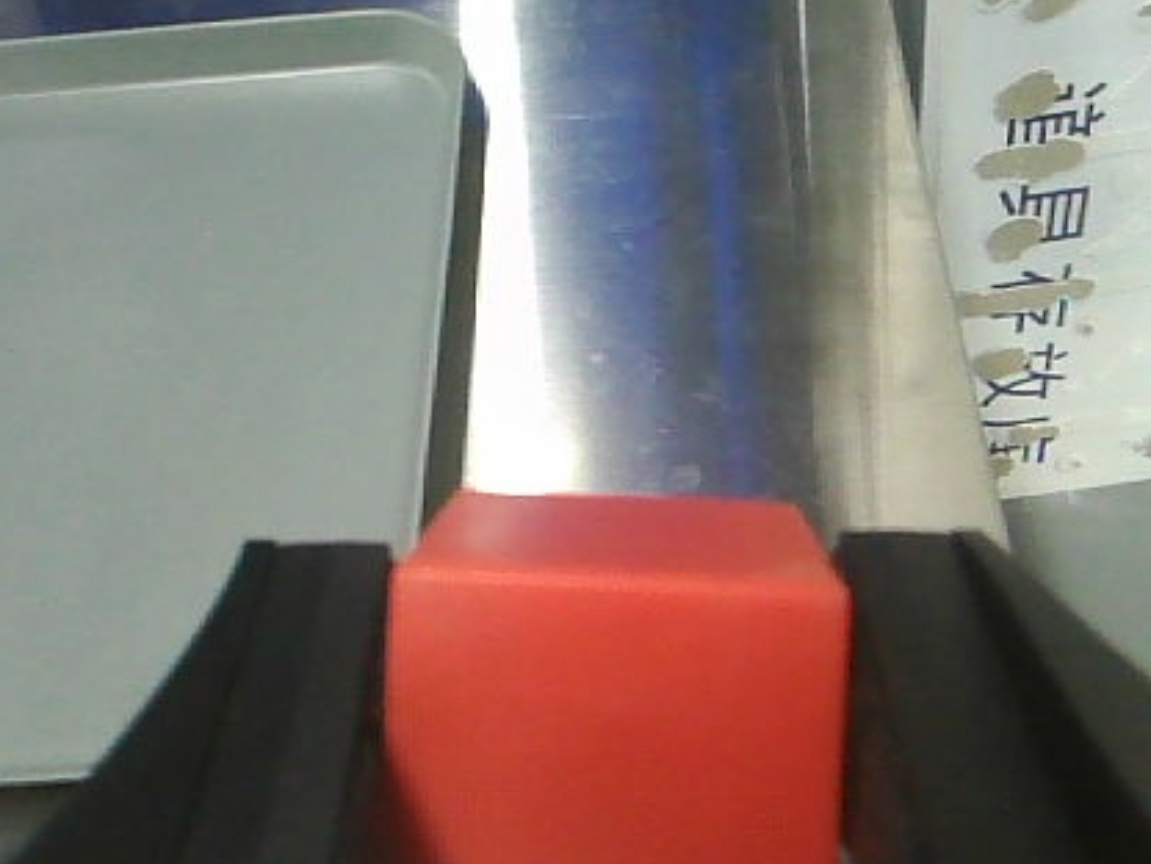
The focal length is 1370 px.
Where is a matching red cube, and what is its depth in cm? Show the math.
Pixel: (618, 735)
Endpoints: (385, 729), (845, 729)
Size in the image = 845 - 385 = 460 px
Physical size ≈ 3.2 cm
Depth = focal length · physical size / size in the image = 1370 · 3.2 / 460 = 9.5 cm
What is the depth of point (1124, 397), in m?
1.120
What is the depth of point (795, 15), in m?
0.443
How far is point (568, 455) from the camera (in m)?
0.339
